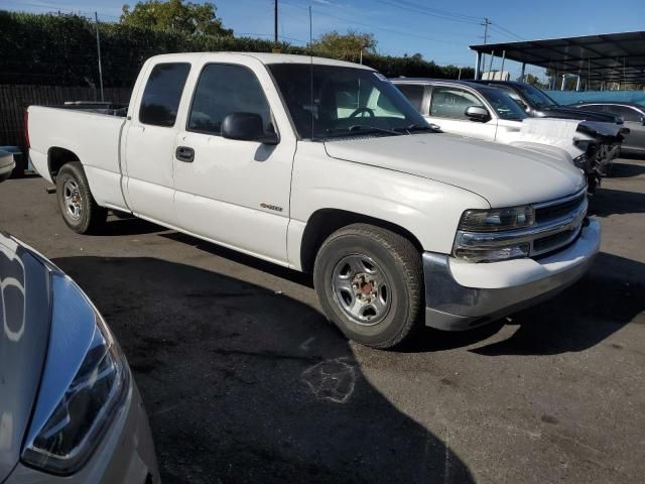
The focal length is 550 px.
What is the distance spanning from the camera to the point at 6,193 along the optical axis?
8.69m

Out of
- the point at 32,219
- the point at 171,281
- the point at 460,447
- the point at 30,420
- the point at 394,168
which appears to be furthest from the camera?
the point at 32,219

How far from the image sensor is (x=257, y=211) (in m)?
4.19

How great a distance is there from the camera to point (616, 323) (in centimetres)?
439

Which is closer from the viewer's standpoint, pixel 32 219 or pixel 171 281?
pixel 171 281

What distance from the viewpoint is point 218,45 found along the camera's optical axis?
60.8 feet

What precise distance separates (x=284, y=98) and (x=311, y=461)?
262 cm

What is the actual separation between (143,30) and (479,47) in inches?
583

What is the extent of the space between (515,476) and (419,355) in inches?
47.5

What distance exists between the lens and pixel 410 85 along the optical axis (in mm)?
9133

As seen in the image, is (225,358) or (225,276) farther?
(225,276)

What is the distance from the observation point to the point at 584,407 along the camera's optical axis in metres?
3.16

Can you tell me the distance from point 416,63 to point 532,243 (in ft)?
97.4

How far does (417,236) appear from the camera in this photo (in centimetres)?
331

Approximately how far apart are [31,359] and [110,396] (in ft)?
0.82

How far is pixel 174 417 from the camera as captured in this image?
2.88 m

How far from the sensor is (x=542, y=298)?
3492 millimetres

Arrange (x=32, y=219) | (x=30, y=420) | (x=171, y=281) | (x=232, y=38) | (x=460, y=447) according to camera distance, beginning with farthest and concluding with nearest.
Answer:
(x=232, y=38) > (x=32, y=219) > (x=171, y=281) > (x=460, y=447) > (x=30, y=420)

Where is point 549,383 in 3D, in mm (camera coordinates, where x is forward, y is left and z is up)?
(3404, -1406, -876)

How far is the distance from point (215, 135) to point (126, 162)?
4.19 feet

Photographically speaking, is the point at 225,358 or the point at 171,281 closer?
the point at 225,358

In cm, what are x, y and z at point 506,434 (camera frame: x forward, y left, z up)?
(289, -97, -101)

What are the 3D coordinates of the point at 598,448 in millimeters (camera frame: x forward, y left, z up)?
(2797, -1401, -1048)
